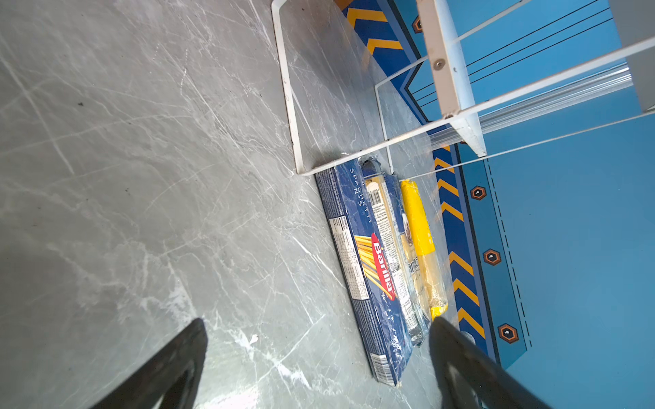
Q: In a straight line, how far is the Barilla box seen at x=342, y=188 from the fingertips? In inches, please. Tell me briefly.
A: The Barilla box seen at x=342, y=188 sits 7.4 in from the gripper's fingertips.
